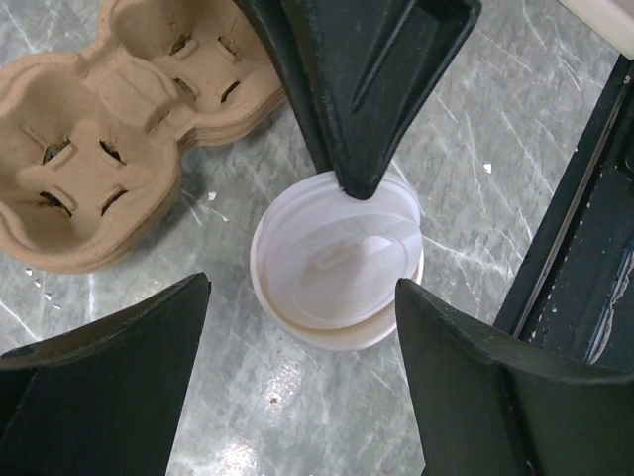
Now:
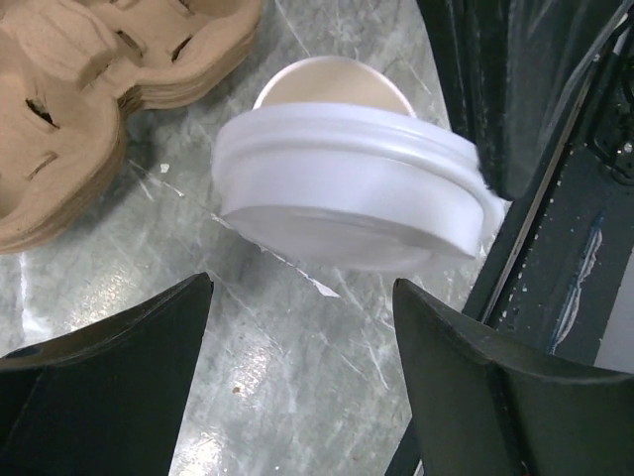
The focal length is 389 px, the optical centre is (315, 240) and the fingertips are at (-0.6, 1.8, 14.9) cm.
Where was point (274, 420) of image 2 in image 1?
[309, 431]
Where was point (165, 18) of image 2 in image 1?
[216, 65]
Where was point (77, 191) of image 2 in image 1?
[143, 221]
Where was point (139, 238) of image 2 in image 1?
[189, 259]
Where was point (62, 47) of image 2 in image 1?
[134, 99]
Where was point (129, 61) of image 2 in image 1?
[187, 108]
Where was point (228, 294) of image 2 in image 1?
[267, 311]
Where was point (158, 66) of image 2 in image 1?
[212, 111]
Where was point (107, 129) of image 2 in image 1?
[168, 167]
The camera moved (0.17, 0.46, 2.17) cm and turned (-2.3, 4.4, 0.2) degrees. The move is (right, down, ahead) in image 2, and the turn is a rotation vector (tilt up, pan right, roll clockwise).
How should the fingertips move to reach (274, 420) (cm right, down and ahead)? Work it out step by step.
Match in image 1: (309, 431)
Lens distortion: small
Corrected for the turn = (309, 431) rotated by (2.3, -4.4, -0.2) degrees = (280, 413)
Disparity in y = 413 - 420 = -7 px, too small to triangulate
Depth by eye: about 26.9 cm
Right of the camera: about -2.8 cm
Down from the camera: about 12.6 cm
Offset = (right, down, depth) - fingertips = (-2.8, 12.6, 26.9) - (-0.6, 1.8, 14.9) = (-2.2, 10.8, 12.0) cm
Between the fingers? no
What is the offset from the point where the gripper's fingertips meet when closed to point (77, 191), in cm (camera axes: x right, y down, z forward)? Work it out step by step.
Match in image 1: (143, 221)
Lens distortion: small
Corrected for the turn = (143, 221) rotated by (2.3, -4.4, -0.2) degrees = (105, 205)
Disparity in x = 105 - 77 = 28 px
Pixels from centre = 105 - 315 = -210 px
Depth = (focal length * move right - pixels from centre * move ahead) / disparity = (389 * 0.17 - (-210) * 2.17) / 28 = (66.13 - (-455.7)) / 28 = 521.83 / 28 = 18.6 cm
Right of the camera = (x - centre x) * depth / focal length = (77 - 315) * 18.6 / 389 = -11.4 cm
Down from the camera = (y - centre y) * depth / focal length = (191 - 240) * 18.6 / 389 = -2.3 cm
Offset = (right, down, depth) - fingertips = (-11.4, -2.3, 18.6) - (-0.6, 1.8, 14.9) = (-10.8, -4.1, 3.7) cm
Between the fingers? no
